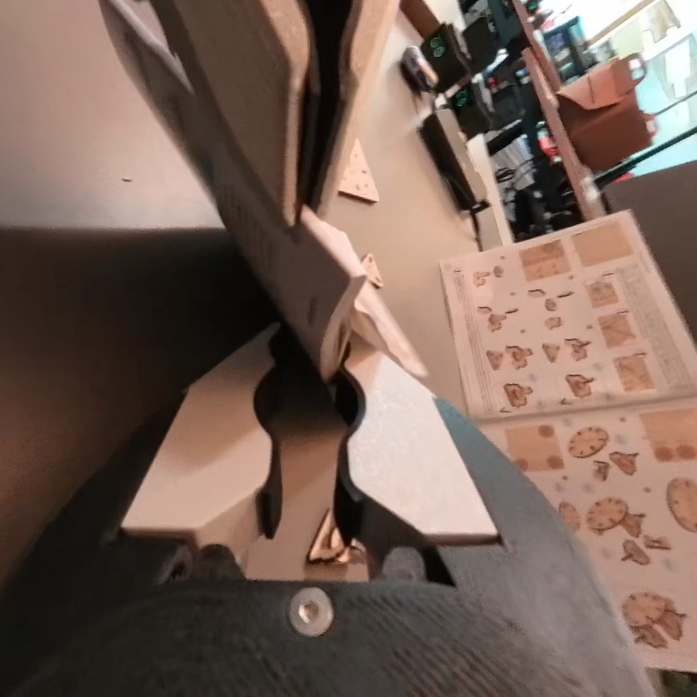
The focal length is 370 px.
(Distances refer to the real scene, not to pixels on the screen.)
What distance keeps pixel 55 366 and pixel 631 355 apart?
398mm

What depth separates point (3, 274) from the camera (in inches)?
4.74

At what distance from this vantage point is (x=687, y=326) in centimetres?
33.6

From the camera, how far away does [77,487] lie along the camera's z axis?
0.118 metres

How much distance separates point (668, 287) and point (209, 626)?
426mm

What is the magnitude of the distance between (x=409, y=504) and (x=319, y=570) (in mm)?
145

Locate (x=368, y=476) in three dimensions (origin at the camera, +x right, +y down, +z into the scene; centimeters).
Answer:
(0.3, 2.5, 7.4)

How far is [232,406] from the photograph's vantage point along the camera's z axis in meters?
0.087

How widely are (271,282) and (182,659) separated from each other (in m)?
0.079

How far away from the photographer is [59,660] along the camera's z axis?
4.1 cm

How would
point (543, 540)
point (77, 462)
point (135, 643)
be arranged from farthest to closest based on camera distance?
1. point (77, 462)
2. point (543, 540)
3. point (135, 643)

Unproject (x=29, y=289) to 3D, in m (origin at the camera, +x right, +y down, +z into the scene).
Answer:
(-0.118, -0.022, 0.125)

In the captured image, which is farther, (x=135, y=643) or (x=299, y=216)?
(x=299, y=216)

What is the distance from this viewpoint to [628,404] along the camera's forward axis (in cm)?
32.4

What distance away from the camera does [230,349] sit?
0.602 ft

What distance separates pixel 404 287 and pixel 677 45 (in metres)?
6.606

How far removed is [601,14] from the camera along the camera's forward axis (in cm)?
455.9

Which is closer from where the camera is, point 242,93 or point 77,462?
point 242,93

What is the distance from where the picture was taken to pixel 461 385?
0.372 metres

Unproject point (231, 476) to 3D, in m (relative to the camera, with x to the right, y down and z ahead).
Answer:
(-0.023, 0.025, 0.070)

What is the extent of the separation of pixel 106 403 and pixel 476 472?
0.132m

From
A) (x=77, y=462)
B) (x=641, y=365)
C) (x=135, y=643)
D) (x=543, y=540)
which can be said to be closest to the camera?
(x=135, y=643)
